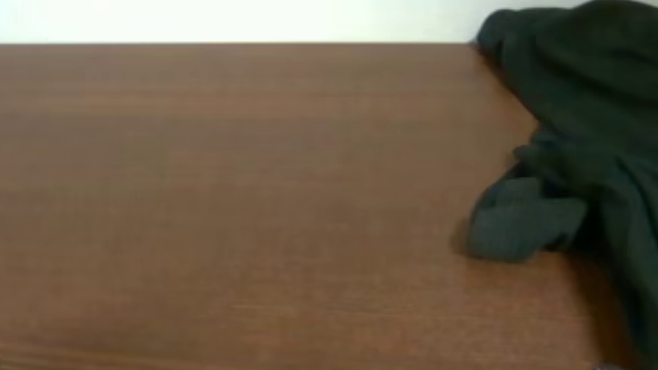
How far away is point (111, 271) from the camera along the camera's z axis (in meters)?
0.339

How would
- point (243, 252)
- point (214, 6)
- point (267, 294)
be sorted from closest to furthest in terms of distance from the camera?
point (267, 294) < point (243, 252) < point (214, 6)

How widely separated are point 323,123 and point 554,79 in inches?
7.32

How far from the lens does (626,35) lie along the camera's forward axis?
50.8 centimetres

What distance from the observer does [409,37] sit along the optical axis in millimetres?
601

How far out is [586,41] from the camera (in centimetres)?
50.9

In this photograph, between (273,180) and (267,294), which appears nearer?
(267,294)

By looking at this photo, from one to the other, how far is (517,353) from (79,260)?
23.8 centimetres

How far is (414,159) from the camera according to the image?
1.405 ft

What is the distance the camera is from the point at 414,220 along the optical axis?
0.375 metres

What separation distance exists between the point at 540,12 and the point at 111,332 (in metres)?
0.441

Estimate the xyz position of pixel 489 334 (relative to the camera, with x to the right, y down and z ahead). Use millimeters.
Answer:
(76, 71, 303)

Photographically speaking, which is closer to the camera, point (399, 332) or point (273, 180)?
point (399, 332)

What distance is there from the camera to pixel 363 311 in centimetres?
31.4

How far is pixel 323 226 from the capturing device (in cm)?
37.0

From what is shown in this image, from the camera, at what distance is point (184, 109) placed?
49.3cm

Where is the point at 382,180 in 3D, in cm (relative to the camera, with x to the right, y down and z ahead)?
(3.4, -0.3, 40.9)

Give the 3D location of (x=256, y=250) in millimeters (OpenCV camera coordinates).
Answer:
(-42, 37, 352)

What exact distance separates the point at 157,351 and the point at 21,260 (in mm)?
115

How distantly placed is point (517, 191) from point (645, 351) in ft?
0.391

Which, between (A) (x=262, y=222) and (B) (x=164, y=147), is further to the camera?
(B) (x=164, y=147)

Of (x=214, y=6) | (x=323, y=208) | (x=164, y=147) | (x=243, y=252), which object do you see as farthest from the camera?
(x=214, y=6)

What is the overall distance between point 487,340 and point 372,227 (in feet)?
0.318
